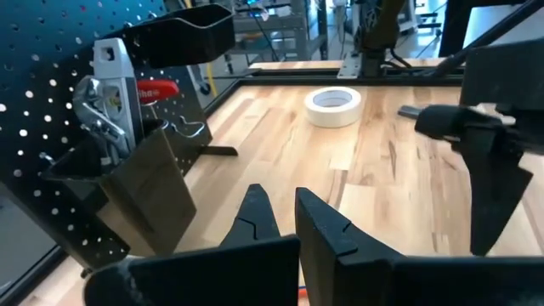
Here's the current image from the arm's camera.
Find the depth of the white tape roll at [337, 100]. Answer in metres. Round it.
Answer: 0.60 m from the camera.
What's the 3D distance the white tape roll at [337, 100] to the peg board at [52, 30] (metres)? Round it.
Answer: Straight line: 0.49 m.
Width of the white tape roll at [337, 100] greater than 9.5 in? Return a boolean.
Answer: False
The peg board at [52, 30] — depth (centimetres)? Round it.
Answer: Looks like 28 cm.
